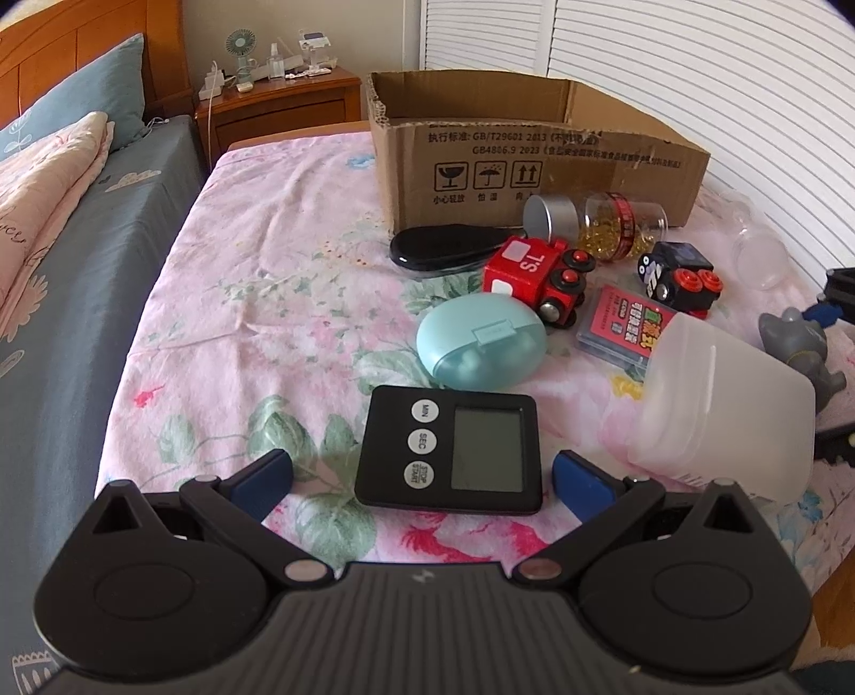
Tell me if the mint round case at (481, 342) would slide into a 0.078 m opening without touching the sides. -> yep
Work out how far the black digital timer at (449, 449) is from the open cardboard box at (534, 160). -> About 0.179 m apart.
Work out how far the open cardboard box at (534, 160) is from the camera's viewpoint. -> Somewhere near 0.215 m.
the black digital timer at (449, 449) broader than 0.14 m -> nope
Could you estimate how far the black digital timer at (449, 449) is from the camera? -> The black digital timer at (449, 449) sits about 0.146 m away.
